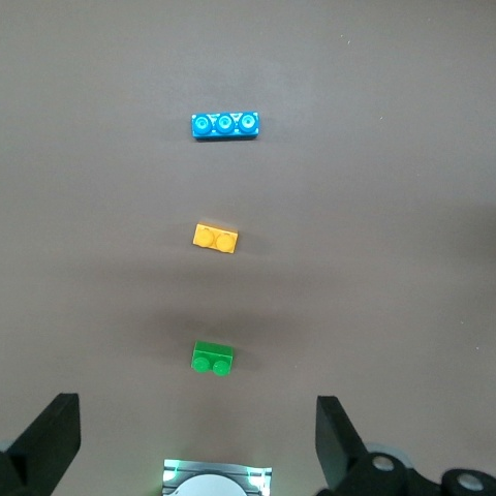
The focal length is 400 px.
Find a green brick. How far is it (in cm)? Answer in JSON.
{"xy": [214, 357], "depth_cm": 63.4}
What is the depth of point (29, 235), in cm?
63.7
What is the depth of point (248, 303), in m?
0.66
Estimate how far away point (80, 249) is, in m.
0.64
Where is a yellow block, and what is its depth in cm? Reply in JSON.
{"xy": [209, 237], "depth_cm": 59.7}
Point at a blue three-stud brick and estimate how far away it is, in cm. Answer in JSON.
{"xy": [227, 124], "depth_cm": 55.8}
